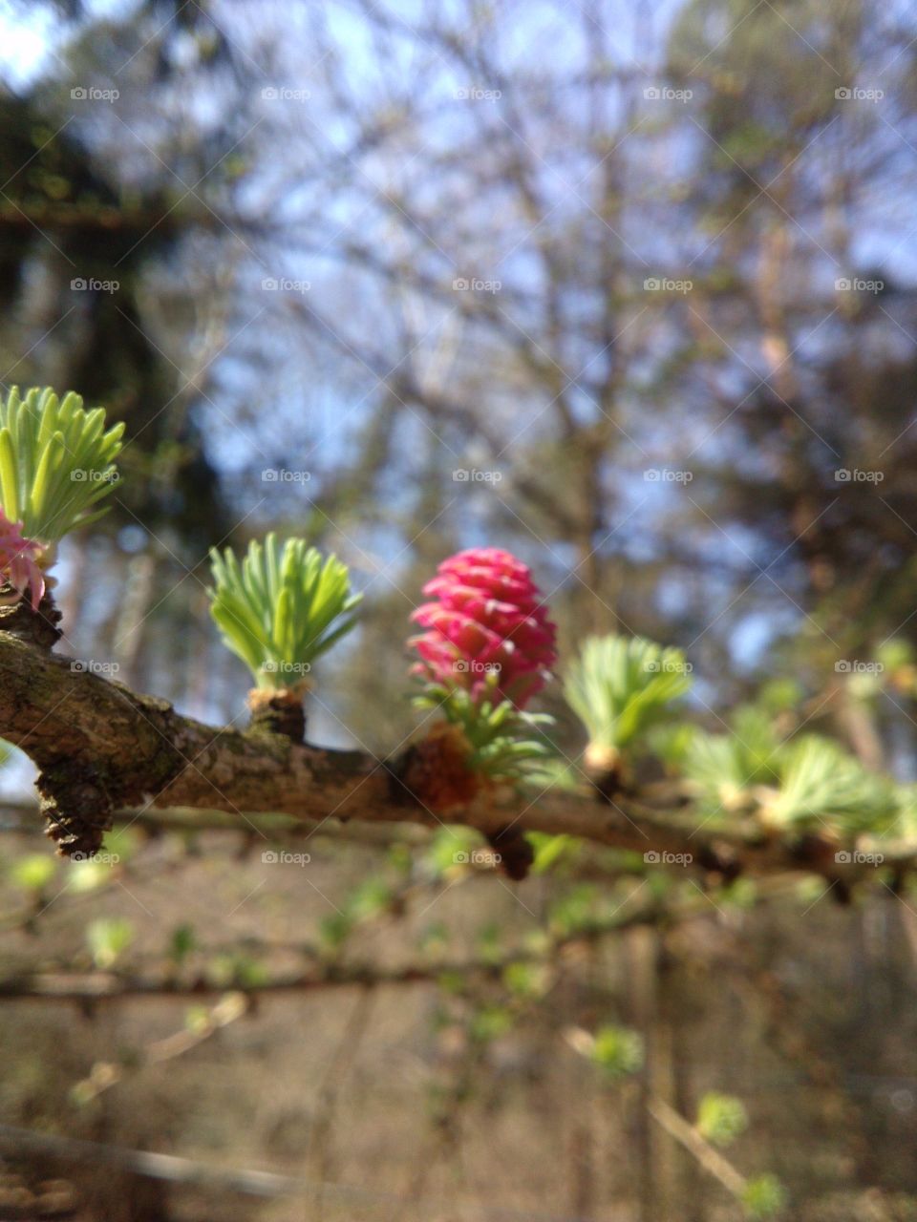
Does the width of the new spring growth near x=280, y=607 exceed 3 cm?
Answer: No
Camera-to-pink larch cone near x=485, y=626 range (centimetres)? No need to be exact. Number only.
Answer: 8
